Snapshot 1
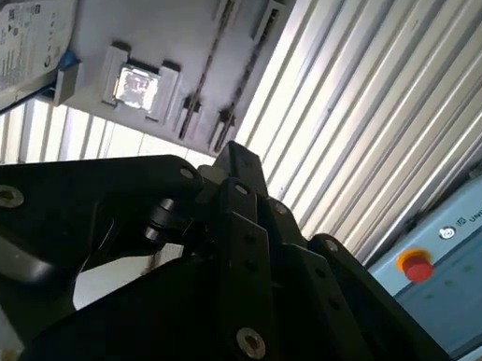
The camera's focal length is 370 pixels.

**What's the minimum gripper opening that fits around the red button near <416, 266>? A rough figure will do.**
3 cm

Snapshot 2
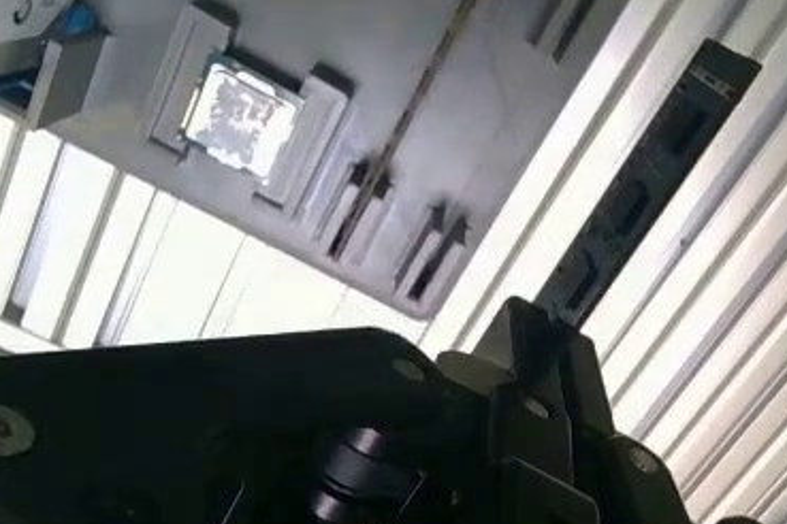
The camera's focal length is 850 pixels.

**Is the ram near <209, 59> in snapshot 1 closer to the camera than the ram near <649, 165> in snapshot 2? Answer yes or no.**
No

